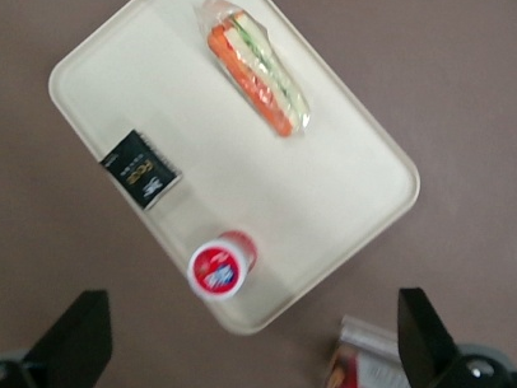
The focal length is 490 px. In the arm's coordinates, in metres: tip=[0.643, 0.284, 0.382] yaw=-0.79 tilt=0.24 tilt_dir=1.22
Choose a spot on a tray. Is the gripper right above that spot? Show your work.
Tray: pixel (316, 194)
Where the gripper would land: (320, 203)
Offset right in the image ≈ -0.004 m
Offset up in the image ≈ 0.011 m
Image right, in the arm's axes = (cos(yaw), sin(yaw)) = (cos(-0.79), sin(-0.79)) = (0.704, -0.710)
Image up, in the arm's axes = (-sin(yaw), cos(yaw)) = (0.710, 0.704)
Move = offset right · image right + offset up · image up = -0.004 · (0.704, -0.710) + 0.011 · (0.710, 0.704) = (0.005, 0.011) m
Target = tip + move = (0.643, 0.284) + (0.005, 0.011) = (0.648, 0.295) m
Length of the move = √(0.005² + 0.011²) = 0.012 m
Lined up (within 0.02 m)? 0.012 < 0.02, so yes
